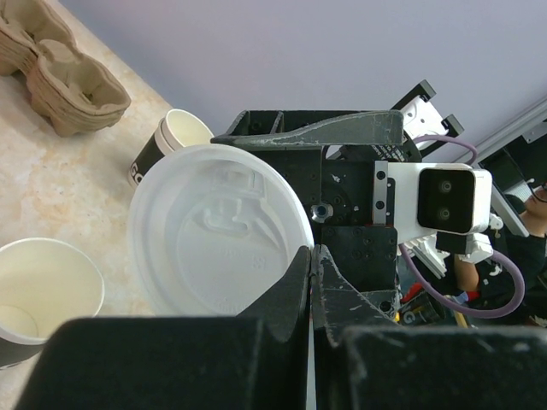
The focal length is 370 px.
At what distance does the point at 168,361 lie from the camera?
0.105 ft

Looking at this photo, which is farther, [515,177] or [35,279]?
[515,177]

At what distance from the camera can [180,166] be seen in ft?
0.566

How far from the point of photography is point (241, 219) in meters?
0.176

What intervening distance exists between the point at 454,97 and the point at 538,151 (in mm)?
294

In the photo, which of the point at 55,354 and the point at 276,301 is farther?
the point at 276,301

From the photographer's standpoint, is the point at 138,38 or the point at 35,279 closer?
the point at 35,279

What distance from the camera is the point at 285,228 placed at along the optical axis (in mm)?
162

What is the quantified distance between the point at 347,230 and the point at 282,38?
618 mm

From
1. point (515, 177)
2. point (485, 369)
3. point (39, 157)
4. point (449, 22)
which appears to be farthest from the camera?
point (515, 177)

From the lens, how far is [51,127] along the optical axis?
1.797 ft

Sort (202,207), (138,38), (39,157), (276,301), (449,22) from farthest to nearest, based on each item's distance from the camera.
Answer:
(138,38) → (449,22) → (39,157) → (202,207) → (276,301)

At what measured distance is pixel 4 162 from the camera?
1.545ft

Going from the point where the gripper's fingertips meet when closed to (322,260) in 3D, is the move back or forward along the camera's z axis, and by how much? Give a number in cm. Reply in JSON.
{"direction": "back", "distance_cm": 2.6}

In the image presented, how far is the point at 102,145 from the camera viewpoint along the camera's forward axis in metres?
0.597

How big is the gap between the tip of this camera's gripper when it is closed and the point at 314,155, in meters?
0.106

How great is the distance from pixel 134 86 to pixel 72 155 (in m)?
0.254

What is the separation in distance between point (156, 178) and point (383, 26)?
2.251ft

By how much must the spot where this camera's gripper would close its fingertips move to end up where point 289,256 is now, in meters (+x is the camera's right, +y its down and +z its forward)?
(-0.009, 0.003, 0.013)

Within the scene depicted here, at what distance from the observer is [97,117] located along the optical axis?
0.516 metres

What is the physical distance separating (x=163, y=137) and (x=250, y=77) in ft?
1.128

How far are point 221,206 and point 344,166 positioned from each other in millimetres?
107

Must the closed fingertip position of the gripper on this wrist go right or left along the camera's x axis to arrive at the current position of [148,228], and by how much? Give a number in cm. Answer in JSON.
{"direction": "left", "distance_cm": 7.5}

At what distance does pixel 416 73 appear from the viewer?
745mm

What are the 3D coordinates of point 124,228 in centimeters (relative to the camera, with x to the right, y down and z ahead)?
(-20.6, 3.3, 53.8)

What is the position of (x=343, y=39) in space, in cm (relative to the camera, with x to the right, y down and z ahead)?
(14.1, -33.3, 73.0)

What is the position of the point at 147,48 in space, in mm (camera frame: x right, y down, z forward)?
(-263, -330, 804)
